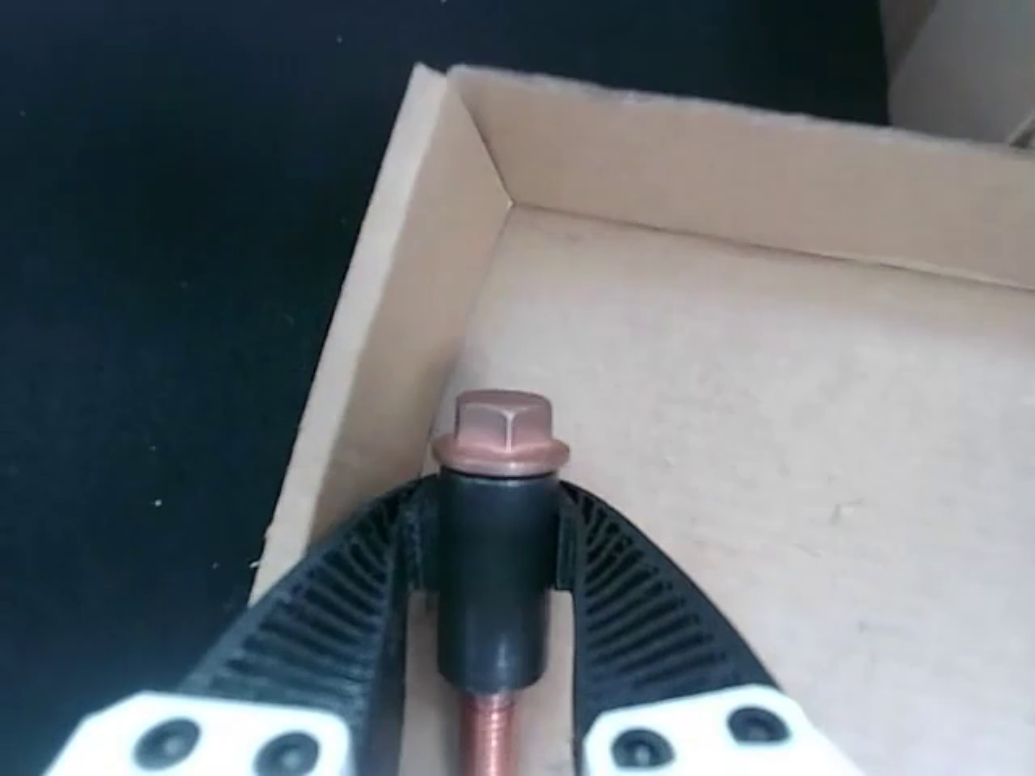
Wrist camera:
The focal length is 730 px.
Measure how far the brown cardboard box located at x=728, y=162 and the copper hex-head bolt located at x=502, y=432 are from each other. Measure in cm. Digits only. 5.9
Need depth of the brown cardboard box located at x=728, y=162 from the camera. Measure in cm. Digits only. 12.2
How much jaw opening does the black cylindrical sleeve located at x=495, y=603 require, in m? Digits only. 0.018
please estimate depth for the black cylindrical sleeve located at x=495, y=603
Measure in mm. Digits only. 116
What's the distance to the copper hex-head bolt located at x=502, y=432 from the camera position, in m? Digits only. 0.114
